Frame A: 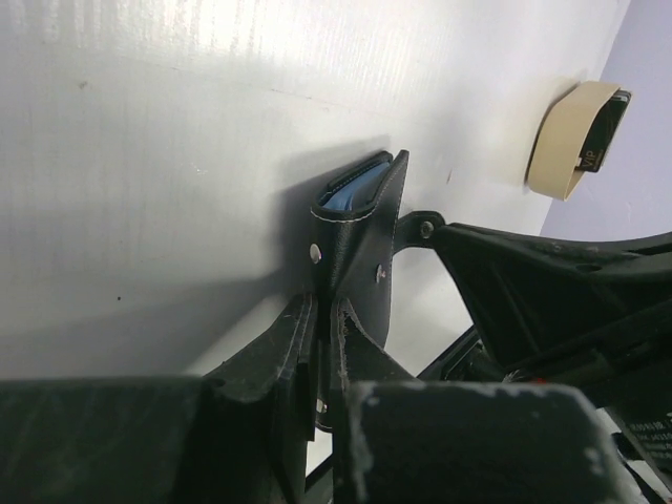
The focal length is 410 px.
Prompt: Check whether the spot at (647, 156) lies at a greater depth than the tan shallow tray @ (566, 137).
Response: yes

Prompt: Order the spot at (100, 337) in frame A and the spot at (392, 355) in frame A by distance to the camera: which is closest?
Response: the spot at (100, 337) in frame A

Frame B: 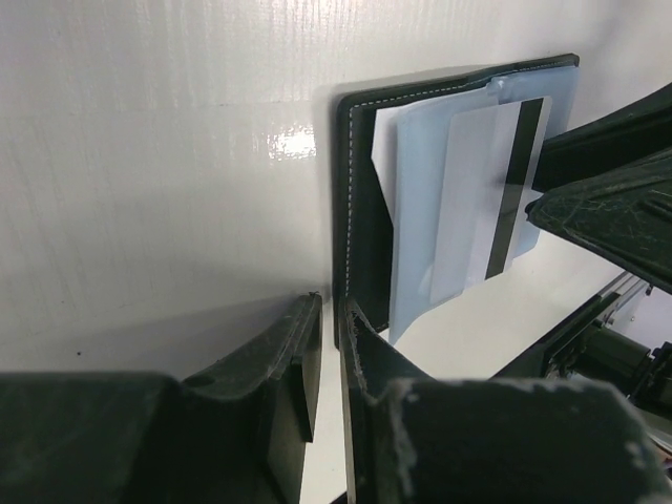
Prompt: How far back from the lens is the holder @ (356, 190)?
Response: 13.4 cm

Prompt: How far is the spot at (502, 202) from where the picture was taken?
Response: 18.8 cm

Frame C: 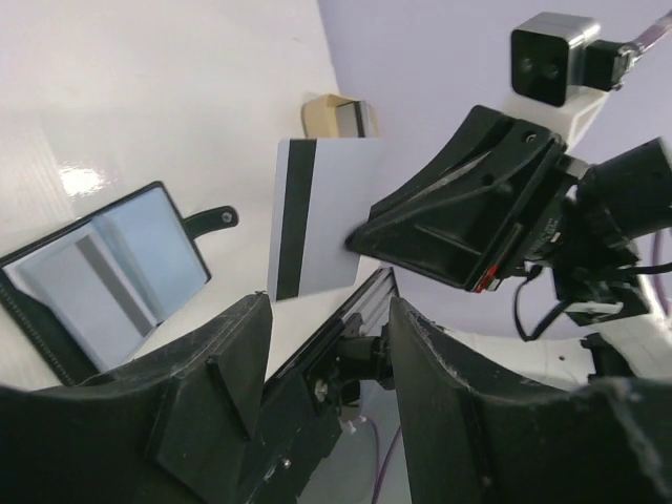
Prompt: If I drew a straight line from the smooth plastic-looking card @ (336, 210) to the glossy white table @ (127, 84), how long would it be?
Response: 25.7 cm

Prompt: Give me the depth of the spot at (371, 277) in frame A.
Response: 16.7 cm

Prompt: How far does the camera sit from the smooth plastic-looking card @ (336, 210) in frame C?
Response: 20.2 cm

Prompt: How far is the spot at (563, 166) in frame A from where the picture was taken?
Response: 41.1 cm

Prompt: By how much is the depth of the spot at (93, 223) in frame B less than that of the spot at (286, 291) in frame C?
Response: 11.6 cm

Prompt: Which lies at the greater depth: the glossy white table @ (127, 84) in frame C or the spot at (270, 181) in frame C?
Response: the spot at (270, 181) in frame C

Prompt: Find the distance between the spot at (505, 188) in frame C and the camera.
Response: 22.8 cm

